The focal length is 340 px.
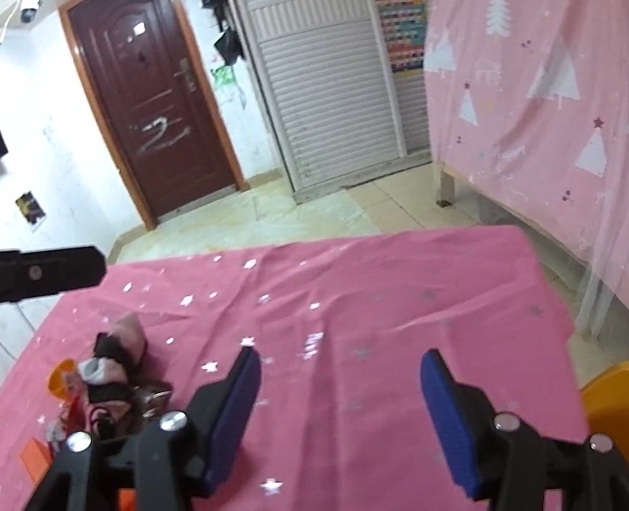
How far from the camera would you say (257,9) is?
4.899 ft

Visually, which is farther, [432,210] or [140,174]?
[140,174]

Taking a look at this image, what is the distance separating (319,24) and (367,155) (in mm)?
896

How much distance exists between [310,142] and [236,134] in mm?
755

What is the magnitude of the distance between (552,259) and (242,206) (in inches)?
78.68

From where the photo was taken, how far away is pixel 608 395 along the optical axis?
0.233 meters

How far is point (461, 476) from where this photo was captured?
64mm

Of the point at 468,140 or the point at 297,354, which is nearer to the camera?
the point at 297,354

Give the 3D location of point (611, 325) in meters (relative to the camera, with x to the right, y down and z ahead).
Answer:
(0.957, 0.214, 0.775)

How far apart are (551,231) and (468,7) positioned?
3.034 feet

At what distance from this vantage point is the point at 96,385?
7.38 inches

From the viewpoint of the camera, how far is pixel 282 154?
6.484 ft

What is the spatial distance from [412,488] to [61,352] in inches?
15.08

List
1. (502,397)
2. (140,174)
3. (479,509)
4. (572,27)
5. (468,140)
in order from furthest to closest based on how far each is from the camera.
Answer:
(140,174) > (468,140) > (572,27) > (502,397) > (479,509)

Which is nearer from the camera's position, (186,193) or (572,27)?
(572,27)

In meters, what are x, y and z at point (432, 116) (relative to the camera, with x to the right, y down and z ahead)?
(0.552, -0.671, 1.465)

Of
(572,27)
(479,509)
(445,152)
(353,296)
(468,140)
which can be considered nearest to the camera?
(479,509)

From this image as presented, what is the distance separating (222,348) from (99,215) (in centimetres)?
273.3

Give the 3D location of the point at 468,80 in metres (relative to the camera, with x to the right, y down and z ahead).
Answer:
(0.600, -0.714, 1.134)

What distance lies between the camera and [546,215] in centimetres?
95.5

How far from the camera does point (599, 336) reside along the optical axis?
0.809m

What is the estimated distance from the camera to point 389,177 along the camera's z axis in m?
2.146

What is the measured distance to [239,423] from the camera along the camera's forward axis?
0.085m
